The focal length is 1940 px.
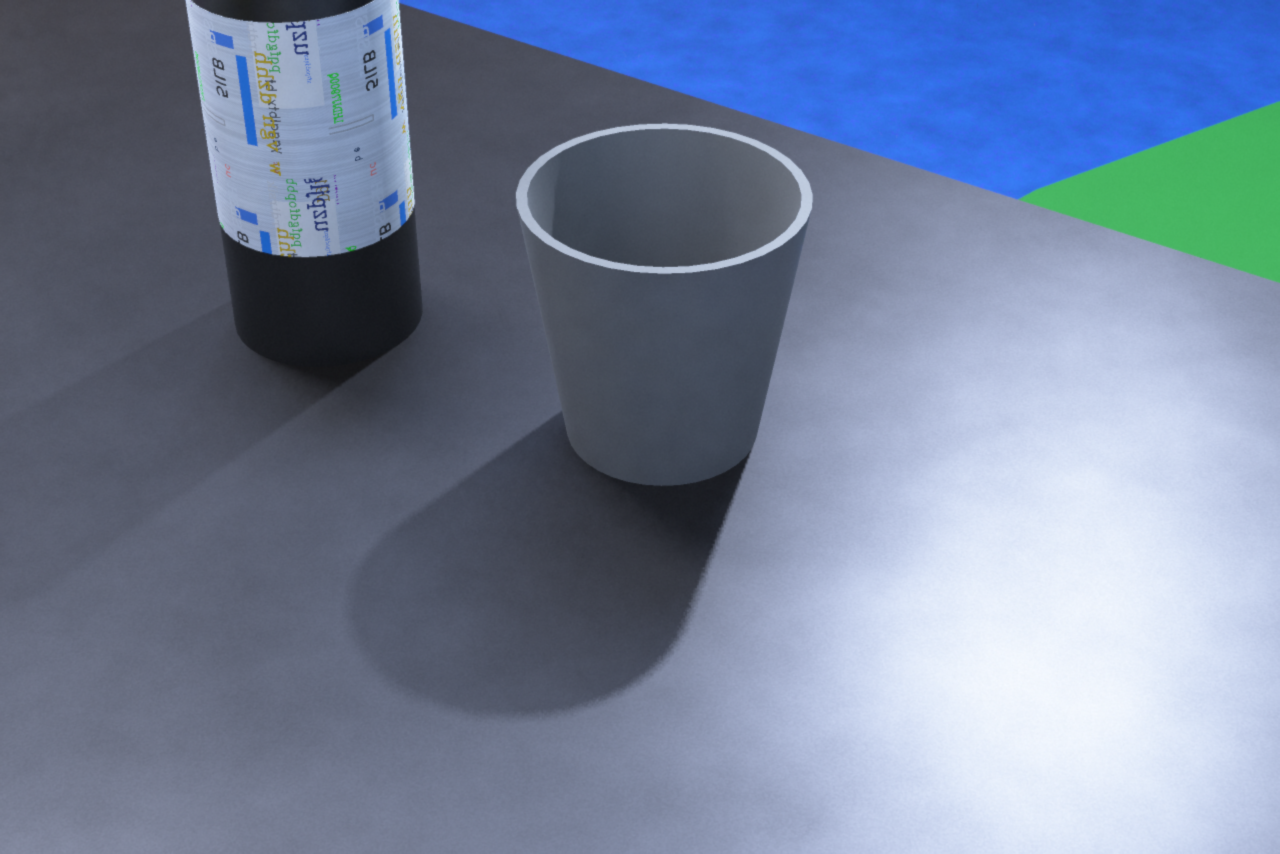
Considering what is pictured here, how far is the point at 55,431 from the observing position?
573 mm

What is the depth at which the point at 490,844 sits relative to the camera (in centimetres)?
44.6

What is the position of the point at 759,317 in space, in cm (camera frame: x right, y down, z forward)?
(3.2, -2.9, 52.0)

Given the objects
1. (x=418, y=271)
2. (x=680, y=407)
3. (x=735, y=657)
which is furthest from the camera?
(x=418, y=271)

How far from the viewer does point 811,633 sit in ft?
1.65

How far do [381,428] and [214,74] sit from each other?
112 mm

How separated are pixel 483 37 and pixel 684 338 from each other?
0.31 meters

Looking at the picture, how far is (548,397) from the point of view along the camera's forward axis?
0.59m

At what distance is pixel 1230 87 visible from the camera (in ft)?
7.71

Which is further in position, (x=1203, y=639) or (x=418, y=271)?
(x=418, y=271)

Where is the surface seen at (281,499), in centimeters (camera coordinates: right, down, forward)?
(-10.1, 2.0, 54.7)

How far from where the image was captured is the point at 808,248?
655 mm

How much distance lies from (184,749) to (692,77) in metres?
1.98

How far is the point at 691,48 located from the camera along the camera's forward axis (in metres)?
2.44

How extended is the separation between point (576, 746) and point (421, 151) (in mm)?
304

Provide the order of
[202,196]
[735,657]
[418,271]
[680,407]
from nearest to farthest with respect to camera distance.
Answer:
[735,657] → [680,407] → [418,271] → [202,196]

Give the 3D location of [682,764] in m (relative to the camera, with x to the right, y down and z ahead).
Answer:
(0.010, 0.081, 0.466)

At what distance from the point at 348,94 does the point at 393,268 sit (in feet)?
0.21

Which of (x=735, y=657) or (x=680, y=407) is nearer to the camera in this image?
(x=735, y=657)

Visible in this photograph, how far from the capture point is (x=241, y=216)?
574mm

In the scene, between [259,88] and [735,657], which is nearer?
[735,657]

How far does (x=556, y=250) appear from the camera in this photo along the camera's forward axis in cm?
50.5

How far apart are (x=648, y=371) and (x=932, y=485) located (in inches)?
3.65
